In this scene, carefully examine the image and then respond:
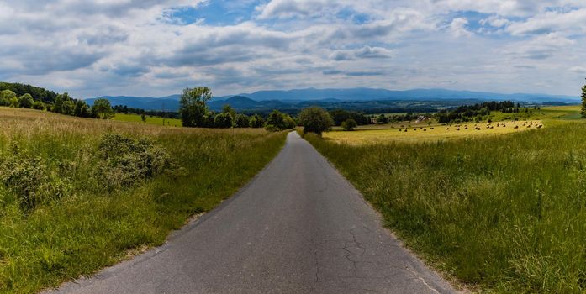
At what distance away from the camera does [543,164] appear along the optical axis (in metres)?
8.42

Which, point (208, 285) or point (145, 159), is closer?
point (208, 285)

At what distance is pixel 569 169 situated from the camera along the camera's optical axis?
300 inches

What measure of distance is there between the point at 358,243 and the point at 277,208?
305 cm

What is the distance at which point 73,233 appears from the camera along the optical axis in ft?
17.6

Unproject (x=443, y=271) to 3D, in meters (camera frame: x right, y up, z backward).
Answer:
(2.22, -1.84, -4.64)

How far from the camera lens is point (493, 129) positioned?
7156cm

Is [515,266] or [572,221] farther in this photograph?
[572,221]

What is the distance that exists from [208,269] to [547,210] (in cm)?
580

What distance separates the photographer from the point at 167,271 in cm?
462

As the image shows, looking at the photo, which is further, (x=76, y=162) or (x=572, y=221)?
(x=76, y=162)

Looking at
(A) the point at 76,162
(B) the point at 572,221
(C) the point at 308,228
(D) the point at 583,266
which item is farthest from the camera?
(A) the point at 76,162

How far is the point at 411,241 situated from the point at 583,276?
249cm

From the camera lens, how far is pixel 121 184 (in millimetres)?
8703

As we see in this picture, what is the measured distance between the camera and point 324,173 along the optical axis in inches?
627

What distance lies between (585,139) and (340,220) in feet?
33.0

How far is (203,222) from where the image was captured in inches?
283

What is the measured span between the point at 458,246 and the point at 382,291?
1803 mm

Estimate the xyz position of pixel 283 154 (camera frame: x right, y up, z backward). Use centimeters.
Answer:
(-83, -71, -2809)

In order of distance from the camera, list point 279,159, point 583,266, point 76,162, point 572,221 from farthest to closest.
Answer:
point 279,159
point 76,162
point 572,221
point 583,266

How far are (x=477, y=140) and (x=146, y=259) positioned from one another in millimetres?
15113

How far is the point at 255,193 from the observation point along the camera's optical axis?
10.5 m

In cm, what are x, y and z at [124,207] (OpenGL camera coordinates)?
(-357, -129, -669)
